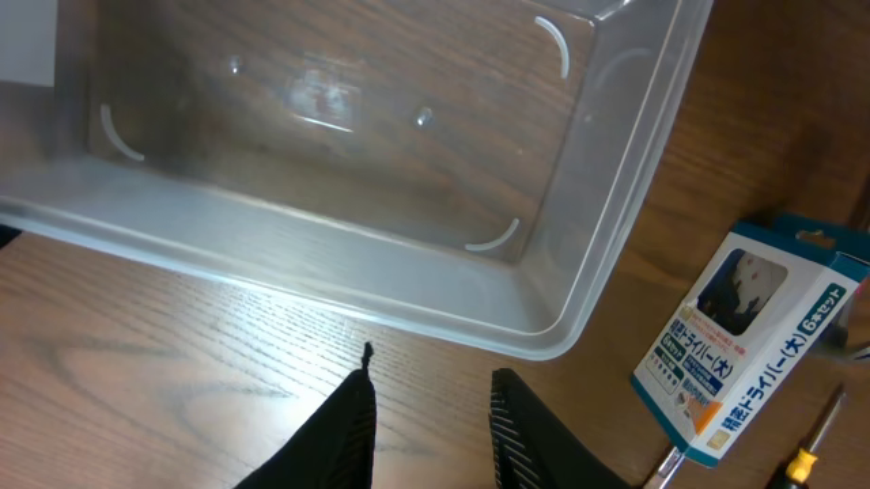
Is my end effector aligned on the container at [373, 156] inside 1.8 centimetres? Return JSON. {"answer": false}
Which way must you shift to be aligned with the box at [786, 270]: left or right? Return JSON. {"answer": "right"}
Depth estimate for the box at [786, 270], please. (Unit: centimetres) Return JSON. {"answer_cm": 23.2}
what depth is the container at
(Unit: centimetres) Return JSON. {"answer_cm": 27.9}
